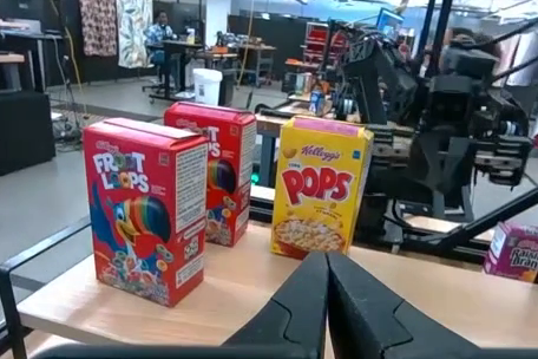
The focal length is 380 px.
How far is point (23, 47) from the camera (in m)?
3.632
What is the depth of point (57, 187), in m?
2.890
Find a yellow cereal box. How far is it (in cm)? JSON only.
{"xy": [325, 145], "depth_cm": 31.9}
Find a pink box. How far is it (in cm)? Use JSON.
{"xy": [522, 243], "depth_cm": 55.1}
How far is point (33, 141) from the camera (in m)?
3.179
